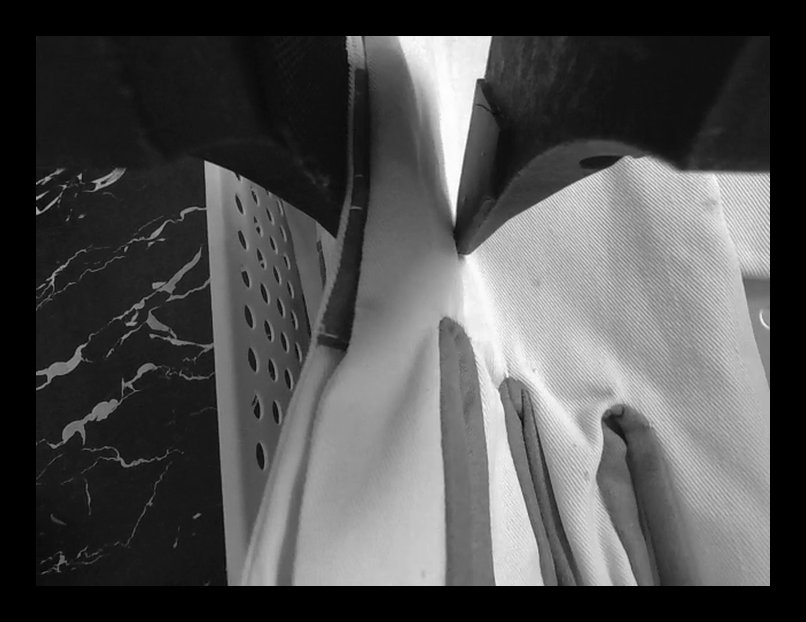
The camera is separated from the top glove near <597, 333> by eighteen centimetres.
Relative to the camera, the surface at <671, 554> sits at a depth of fifteen centimetres.
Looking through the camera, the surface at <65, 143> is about three centimetres away.
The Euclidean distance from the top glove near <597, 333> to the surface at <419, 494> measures eleven centimetres.
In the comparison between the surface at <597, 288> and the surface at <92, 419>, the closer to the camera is the surface at <597, 288>.
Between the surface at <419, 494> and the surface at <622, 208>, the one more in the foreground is the surface at <419, 494>.
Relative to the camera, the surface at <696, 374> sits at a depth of sixteen centimetres.
